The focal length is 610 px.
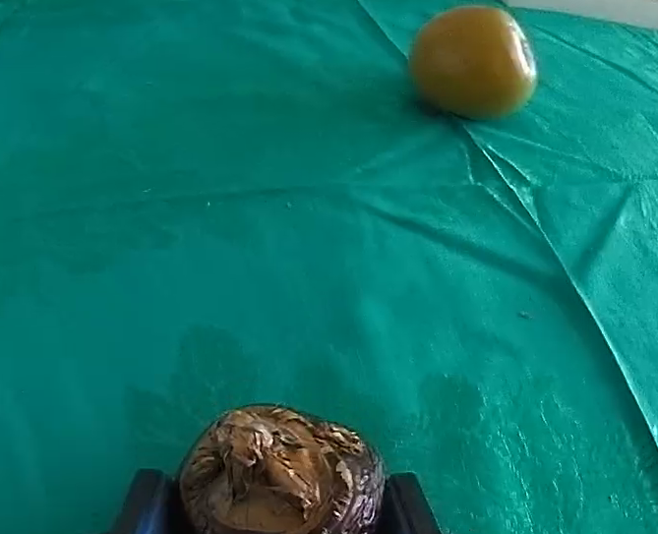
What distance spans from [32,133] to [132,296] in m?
0.105

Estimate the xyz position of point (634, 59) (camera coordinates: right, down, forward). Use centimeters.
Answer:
(19.8, -13.7, 34.1)

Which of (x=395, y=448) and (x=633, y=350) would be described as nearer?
(x=395, y=448)

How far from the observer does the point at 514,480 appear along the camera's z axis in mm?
131

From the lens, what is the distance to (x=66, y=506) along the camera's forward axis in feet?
0.378

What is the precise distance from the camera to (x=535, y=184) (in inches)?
8.61

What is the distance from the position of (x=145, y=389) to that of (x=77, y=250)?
2.25 inches

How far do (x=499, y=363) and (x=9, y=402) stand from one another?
4.99 inches

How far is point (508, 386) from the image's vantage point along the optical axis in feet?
0.494

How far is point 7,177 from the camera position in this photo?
19.6cm

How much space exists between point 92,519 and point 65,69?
0.723ft

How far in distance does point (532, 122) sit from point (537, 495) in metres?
0.176

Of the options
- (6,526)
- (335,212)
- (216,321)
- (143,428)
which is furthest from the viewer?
(335,212)

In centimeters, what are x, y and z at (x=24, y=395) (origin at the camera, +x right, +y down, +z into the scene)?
(-7.5, 3.1, 13.4)

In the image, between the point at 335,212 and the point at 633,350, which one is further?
the point at 335,212

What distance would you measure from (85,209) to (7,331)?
53 mm

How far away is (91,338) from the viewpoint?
5.85 inches

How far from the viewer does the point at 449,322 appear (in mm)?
165

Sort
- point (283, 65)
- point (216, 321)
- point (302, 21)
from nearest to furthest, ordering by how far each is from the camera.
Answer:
point (216, 321) → point (283, 65) → point (302, 21)

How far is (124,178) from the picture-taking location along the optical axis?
0.198 meters

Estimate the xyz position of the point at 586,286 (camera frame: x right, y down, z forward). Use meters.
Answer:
(0.082, 0.005, 0.181)

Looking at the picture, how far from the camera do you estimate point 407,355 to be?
0.509ft

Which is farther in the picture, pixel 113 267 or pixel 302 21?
pixel 302 21
